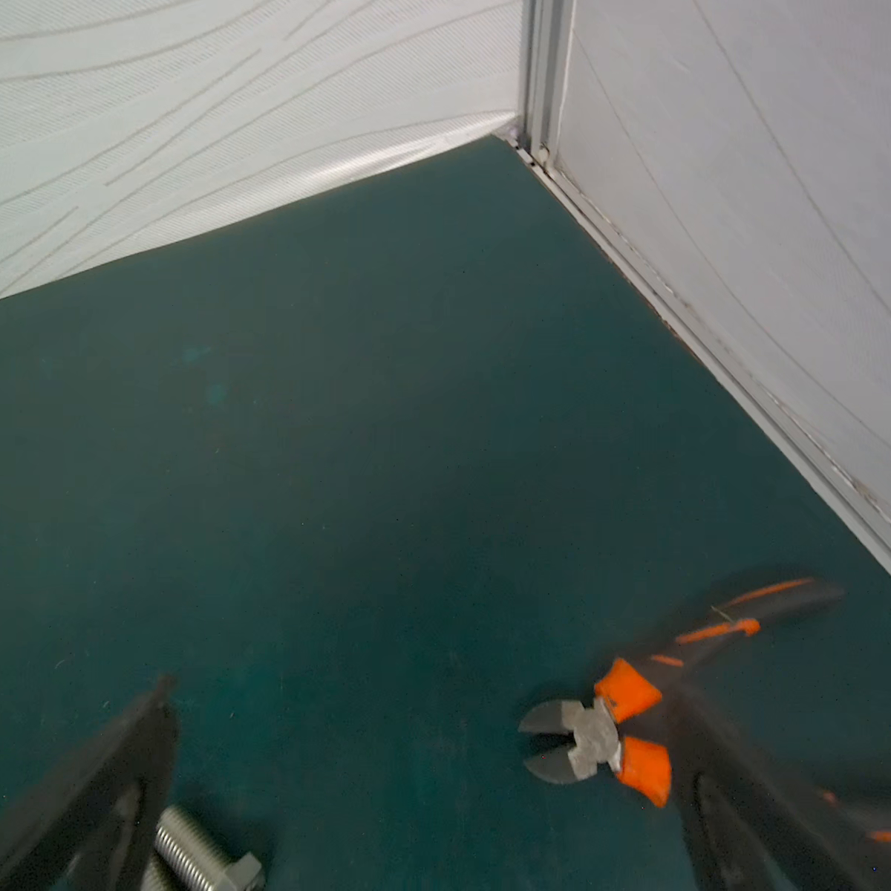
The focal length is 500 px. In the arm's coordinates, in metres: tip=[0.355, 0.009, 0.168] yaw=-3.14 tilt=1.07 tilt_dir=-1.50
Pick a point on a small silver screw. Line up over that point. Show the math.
Small silver screw: pixel (210, 864)
Spot straight below the gripper: (456, 763)
Offset right in the picture ≈ -0.100 m
Offset up in the picture ≈ -0.033 m
Picture right, in the arm's axes = (cos(yaw), sin(yaw)) = (cos(-3.14), sin(-3.14)) = (-1.000, -0.002)
Picture up, in the arm's axes = (-sin(yaw), cos(yaw)) = (0.002, -1.000)
Move = offset right × picture right + offset up × picture up = -0.100 × (-1.000, -0.002) + (-0.033) × (0.002, -1.000) = (0.100, 0.033) m
Goal = tip + move = (0.355, 0.009) + (0.100, 0.033) = (0.455, 0.042) m
Length of the move = √(0.100² + 0.033²) = 0.105 m
Already lined up (within 0.02 m)? 0.105 ≥ 0.02, so no
